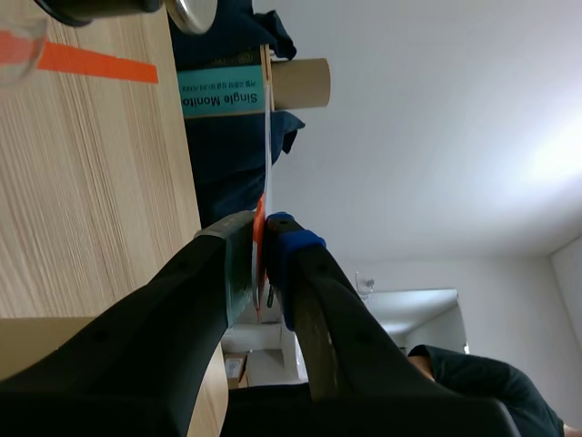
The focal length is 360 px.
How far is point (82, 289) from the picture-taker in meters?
0.27

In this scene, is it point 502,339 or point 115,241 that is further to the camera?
point 502,339

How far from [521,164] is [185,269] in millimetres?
1815

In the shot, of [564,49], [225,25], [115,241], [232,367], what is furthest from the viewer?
[232,367]

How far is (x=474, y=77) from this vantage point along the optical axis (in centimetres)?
116.2

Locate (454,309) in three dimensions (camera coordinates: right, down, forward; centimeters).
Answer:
(115.2, 67.7, 258.6)

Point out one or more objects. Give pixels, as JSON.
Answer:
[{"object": "cap", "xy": [193, 10]}]

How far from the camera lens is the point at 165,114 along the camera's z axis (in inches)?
16.65

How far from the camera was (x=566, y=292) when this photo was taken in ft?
7.84

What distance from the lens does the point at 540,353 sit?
2336 millimetres

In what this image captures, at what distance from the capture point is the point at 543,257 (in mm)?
2526

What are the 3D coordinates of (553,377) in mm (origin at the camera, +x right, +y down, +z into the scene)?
(1665, 1044, 2275)

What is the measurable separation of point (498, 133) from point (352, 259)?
4.810 ft

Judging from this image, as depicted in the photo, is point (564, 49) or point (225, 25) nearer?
point (225, 25)

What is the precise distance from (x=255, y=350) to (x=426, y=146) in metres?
1.80

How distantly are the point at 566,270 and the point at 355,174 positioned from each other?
1.79 m

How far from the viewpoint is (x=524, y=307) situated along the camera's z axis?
96.53 inches

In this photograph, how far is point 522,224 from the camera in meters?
2.08
